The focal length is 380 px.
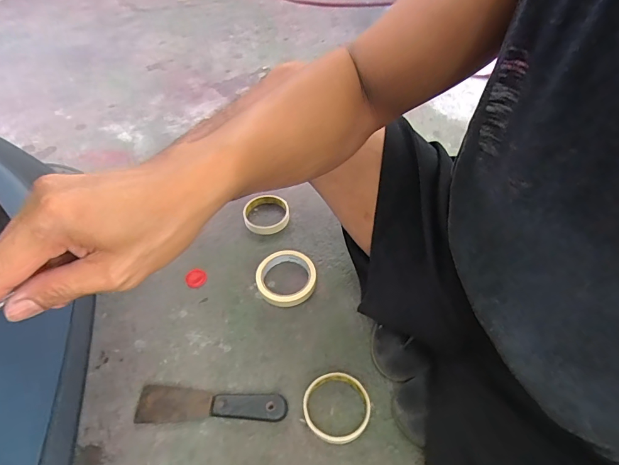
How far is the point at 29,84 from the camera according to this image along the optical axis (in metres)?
1.019

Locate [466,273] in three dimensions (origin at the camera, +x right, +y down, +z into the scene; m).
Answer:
(0.147, 0.038, 0.354)

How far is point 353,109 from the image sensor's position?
13.03 inches

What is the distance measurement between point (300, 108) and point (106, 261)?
185mm

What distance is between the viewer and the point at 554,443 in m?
0.337

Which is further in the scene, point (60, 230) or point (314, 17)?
point (314, 17)

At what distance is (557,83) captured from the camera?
0.227 metres

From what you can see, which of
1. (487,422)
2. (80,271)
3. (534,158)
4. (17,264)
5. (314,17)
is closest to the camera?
(17,264)

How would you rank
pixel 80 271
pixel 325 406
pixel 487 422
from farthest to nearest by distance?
pixel 325 406 → pixel 487 422 → pixel 80 271

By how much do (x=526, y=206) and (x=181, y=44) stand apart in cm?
118.6

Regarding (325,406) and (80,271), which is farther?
(325,406)

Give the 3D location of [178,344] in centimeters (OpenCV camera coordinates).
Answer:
(-19.5, 16.6, 56.5)

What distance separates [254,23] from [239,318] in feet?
3.462

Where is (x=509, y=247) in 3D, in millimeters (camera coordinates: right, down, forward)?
(161, 12, 304)

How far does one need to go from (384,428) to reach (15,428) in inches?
15.34

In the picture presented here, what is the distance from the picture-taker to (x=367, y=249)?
20.21 inches

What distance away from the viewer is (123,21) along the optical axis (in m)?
1.299

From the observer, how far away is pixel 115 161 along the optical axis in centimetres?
84.4

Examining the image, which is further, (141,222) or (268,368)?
(268,368)

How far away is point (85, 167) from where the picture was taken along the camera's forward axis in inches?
32.23

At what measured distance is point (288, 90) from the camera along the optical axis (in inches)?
12.55

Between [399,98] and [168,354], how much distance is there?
1.531ft

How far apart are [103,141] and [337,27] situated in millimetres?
825
